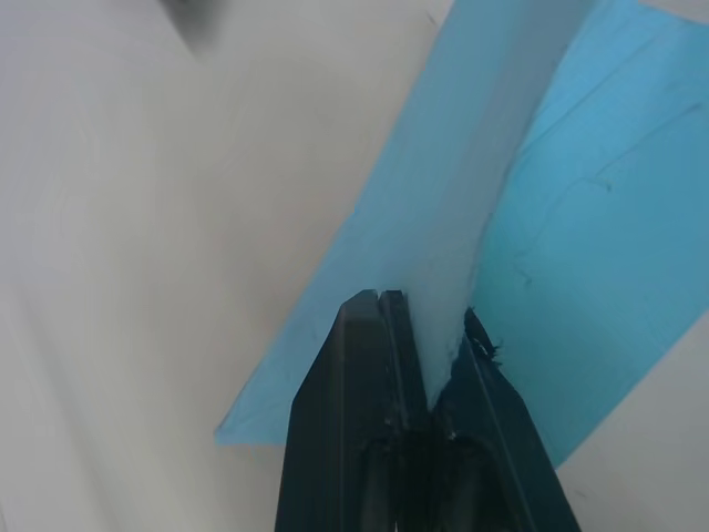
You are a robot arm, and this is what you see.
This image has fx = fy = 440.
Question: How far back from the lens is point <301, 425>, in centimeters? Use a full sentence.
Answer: The camera is separated from point <301, 425> by 6.3 centimeters.

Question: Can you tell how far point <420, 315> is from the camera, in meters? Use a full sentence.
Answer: The camera is separated from point <420, 315> by 0.075 meters.

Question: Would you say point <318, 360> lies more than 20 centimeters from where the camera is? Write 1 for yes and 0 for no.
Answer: 0

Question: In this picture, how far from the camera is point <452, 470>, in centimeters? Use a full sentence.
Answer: Seen from the camera, point <452, 470> lies at a depth of 5.8 centimeters.

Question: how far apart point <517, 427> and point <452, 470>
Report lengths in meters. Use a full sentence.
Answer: The vector from point <517, 427> to point <452, 470> has a length of 0.011 meters.

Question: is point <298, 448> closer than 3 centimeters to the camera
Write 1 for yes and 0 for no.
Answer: 0

